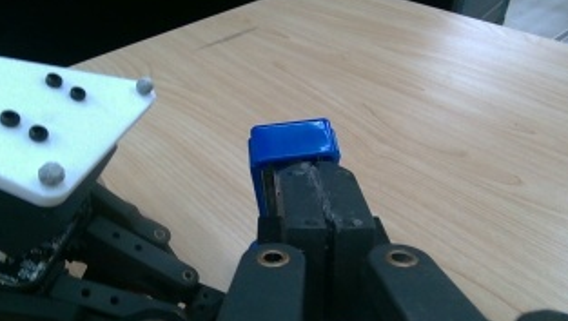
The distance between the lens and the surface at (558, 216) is two hundred forty-six millimetres.
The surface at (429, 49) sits four hundred twenty-nine millimetres from the camera.
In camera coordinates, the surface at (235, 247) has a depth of two hundred thirty-eight millimetres.
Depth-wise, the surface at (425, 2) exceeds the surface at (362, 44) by nine hundred fifty-seven millimetres.
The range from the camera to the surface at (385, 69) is three hundred ninety-nine millimetres.
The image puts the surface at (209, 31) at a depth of four hundred ninety-one millimetres.
